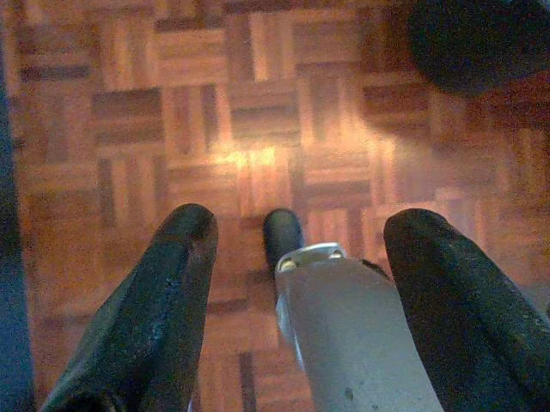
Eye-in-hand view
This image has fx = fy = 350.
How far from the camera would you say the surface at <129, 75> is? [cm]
approx. 65.5 centimeters
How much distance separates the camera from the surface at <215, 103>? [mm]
approx. 658 millimeters
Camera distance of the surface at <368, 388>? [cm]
approx. 11.8 centimeters
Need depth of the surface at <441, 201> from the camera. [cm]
approx. 67.8 centimeters
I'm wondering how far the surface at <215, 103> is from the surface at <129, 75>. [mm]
approx. 169 millimeters
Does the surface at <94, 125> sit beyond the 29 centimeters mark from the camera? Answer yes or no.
yes
